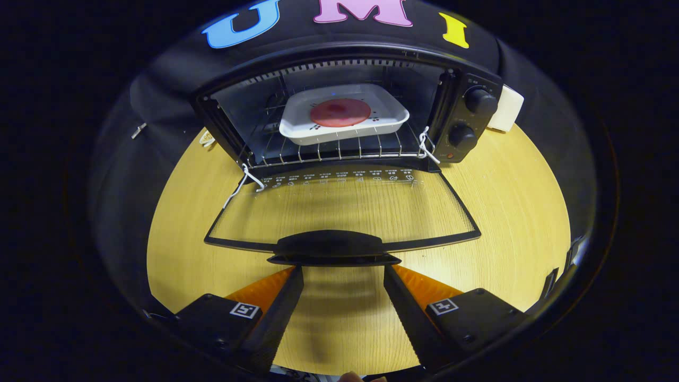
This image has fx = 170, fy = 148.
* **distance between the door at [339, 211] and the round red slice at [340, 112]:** 15.2 centimetres
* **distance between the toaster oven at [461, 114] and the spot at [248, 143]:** 28.9 centimetres
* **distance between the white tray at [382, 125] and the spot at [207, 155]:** 40.2 centimetres
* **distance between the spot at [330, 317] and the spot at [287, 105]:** 33.3 centimetres
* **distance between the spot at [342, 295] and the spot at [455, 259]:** 14.4 centimetres
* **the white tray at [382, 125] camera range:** 17.7 centimetres
